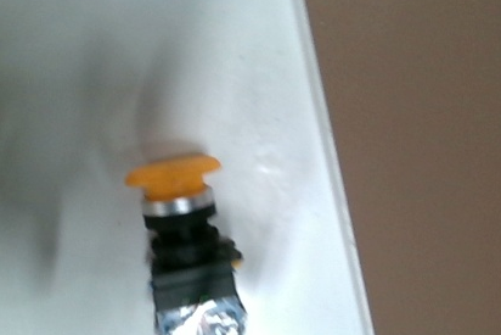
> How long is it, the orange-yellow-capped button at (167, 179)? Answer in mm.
I'd guess 33 millimeters.
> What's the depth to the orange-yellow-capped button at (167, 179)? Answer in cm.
Close to 19.2 centimeters.
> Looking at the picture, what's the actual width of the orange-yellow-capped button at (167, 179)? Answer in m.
0.016 meters, roughly.
